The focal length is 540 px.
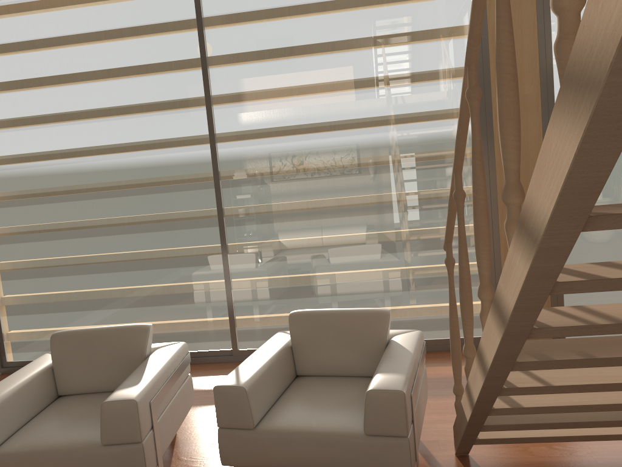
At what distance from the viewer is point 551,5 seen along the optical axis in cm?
89

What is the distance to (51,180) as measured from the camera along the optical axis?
462 centimetres

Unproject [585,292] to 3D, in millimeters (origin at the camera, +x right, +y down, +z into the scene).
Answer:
(632, 135, 1239)

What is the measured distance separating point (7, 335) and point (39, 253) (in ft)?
2.70

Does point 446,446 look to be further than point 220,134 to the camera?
No

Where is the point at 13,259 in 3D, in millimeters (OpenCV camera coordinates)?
(-2614, 232, 4736)

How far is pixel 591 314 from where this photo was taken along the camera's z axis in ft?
5.09

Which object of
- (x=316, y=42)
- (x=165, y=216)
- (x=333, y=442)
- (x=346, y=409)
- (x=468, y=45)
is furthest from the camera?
(x=165, y=216)

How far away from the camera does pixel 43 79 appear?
4.53 metres

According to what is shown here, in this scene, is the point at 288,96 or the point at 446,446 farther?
the point at 288,96

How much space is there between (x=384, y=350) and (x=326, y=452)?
0.70 metres

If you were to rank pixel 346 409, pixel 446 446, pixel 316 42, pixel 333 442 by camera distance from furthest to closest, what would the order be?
pixel 316 42 → pixel 446 446 → pixel 346 409 → pixel 333 442

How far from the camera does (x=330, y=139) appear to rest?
4292 millimetres

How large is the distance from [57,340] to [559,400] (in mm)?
2606

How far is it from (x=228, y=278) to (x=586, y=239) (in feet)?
9.38

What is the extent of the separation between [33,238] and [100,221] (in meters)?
0.64

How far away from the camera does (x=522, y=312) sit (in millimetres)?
1308

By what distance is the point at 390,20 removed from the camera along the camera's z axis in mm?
4144

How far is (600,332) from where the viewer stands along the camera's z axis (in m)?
1.45

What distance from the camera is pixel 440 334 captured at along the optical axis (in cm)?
436

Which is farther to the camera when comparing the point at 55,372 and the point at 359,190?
the point at 359,190

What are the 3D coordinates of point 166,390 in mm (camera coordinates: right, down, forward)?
(-746, 805, 2773)

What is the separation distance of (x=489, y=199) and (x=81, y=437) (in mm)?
3232
